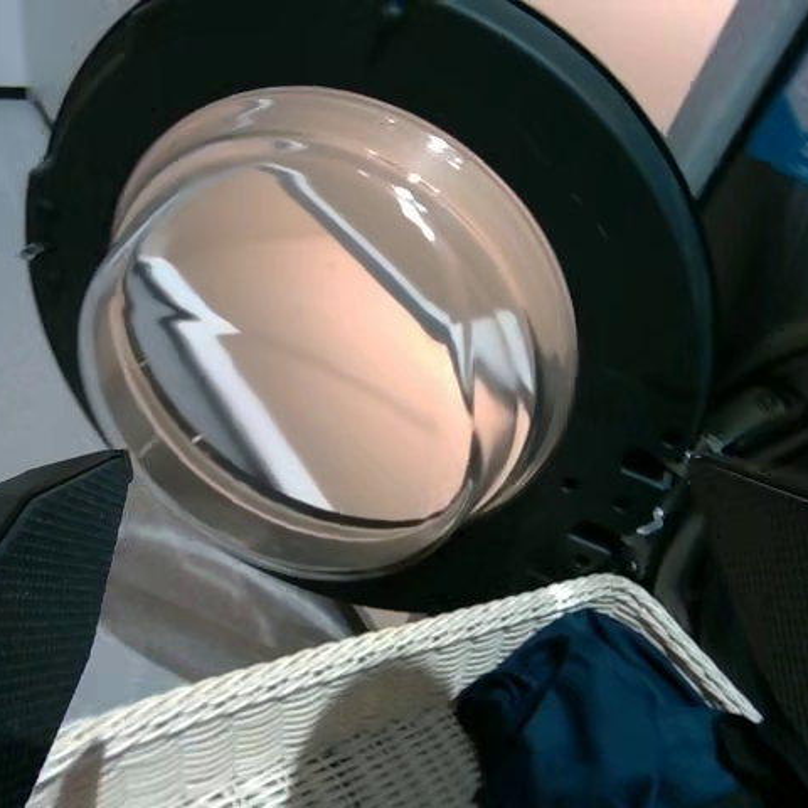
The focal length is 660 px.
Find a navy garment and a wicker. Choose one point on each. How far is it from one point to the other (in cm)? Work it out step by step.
Navy garment: pixel (588, 722), depth ~ 34.5 cm
Wicker: pixel (345, 722), depth ~ 32.9 cm
Offset in the image plane ~ 12.8 cm
Depth offset = 34.5 - 32.9 = 1.6 cm
Straight-line distance = sqrt(offset in the image plane**2 + depth offset**2) = sqrt(12.8**2 + 1.6**2) = 12.9 cm
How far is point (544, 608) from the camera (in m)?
0.386
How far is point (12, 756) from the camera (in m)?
0.074
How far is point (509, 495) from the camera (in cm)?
40.4
